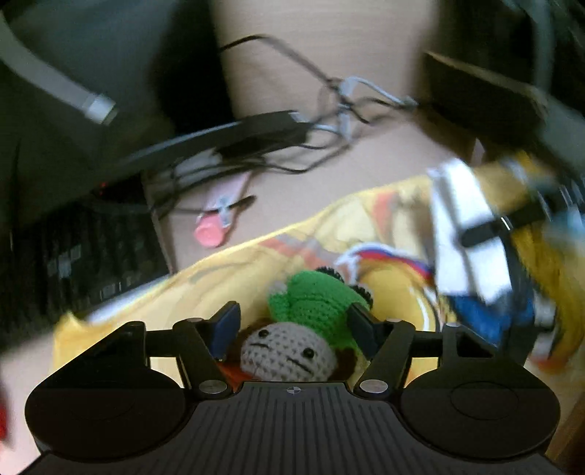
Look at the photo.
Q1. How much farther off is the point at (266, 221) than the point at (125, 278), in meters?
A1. 0.071 meters

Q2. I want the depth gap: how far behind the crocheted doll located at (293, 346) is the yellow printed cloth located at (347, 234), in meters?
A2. 0.131 meters

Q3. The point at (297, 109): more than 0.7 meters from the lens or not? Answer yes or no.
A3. No

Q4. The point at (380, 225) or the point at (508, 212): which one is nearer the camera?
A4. The point at (508, 212)

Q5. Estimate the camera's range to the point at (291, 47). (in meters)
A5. 0.312 meters

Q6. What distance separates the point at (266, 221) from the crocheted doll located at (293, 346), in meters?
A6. 0.172 meters

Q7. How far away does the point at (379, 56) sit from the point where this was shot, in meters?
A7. 0.355 meters

